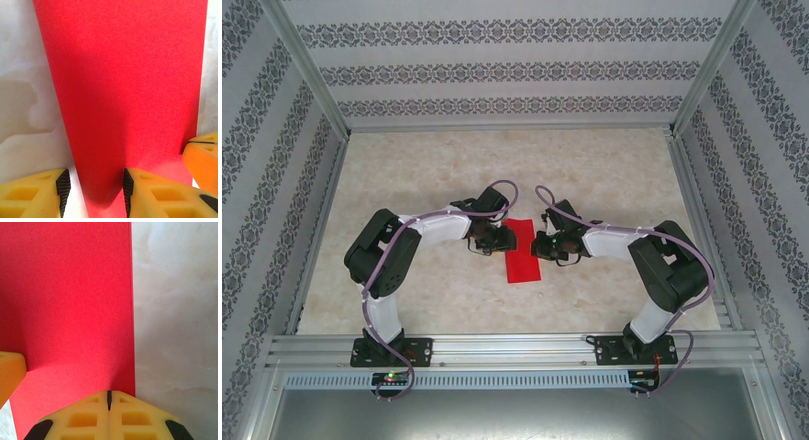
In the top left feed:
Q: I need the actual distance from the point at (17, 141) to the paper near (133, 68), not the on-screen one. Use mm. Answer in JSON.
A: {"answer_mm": 63}
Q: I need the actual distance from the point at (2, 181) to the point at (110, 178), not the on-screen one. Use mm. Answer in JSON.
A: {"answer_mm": 56}
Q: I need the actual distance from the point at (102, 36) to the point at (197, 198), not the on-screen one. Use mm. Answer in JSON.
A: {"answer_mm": 71}
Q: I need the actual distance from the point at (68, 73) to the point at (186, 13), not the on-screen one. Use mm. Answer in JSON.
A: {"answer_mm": 69}
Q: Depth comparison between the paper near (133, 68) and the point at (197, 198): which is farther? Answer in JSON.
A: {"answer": "paper near (133, 68)"}
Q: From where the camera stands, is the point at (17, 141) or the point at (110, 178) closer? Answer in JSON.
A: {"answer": "point at (17, 141)"}
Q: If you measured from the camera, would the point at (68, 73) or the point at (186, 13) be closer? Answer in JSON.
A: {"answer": "point at (68, 73)"}
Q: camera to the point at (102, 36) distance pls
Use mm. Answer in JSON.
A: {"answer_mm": 75}
